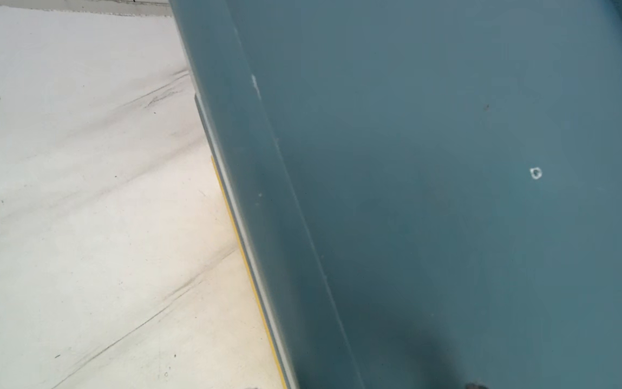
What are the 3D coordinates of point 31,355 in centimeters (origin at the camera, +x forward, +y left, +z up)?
(26.8, 18.6, -10.2)

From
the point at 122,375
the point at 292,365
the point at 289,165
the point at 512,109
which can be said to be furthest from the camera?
the point at 122,375

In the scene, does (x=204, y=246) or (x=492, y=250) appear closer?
(x=492, y=250)

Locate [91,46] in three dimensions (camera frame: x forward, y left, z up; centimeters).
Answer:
(33.3, 18.4, 11.8)

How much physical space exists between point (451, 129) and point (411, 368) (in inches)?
2.78

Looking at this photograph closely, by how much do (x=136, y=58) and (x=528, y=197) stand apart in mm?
333

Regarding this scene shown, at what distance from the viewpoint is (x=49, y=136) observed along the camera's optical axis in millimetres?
308

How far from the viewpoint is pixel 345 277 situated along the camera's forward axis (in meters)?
0.10

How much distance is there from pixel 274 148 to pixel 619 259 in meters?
0.12

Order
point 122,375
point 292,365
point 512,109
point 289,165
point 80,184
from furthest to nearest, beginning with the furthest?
point 80,184 > point 122,375 > point 512,109 > point 289,165 > point 292,365

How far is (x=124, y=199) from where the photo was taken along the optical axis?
30.3cm

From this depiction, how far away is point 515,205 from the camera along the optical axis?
0.11 meters

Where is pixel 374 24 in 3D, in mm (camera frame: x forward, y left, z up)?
(123, -23, 54)

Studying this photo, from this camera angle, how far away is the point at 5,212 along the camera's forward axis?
289mm

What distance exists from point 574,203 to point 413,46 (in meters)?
0.08

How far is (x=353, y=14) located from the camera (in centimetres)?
12.2

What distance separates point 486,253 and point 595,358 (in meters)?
0.04

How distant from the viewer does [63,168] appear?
0.994 feet

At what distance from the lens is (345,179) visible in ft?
0.34

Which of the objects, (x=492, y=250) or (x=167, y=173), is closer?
(x=492, y=250)

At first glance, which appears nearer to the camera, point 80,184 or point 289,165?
point 289,165

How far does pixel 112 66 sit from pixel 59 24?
0.182 ft

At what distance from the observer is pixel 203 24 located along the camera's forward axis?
10.5 cm
